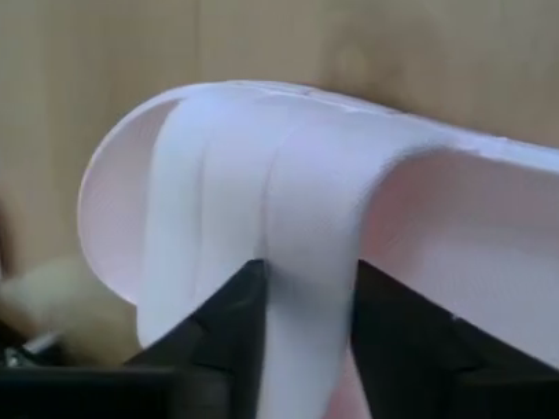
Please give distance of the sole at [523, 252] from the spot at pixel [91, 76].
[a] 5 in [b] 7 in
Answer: b
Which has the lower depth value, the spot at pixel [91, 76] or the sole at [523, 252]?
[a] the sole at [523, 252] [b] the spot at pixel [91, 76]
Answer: a
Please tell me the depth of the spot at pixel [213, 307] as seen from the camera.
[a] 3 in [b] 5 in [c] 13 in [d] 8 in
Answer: a
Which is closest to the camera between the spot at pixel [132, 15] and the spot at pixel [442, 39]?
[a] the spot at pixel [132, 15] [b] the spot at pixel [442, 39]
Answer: b
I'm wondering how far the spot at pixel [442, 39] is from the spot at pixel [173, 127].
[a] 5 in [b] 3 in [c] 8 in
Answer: b
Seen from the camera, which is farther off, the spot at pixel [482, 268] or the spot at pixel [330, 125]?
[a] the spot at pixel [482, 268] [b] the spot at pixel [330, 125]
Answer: a
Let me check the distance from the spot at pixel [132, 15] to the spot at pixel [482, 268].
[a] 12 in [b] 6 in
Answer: b
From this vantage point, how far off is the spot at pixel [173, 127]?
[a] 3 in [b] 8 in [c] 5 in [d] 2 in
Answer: c
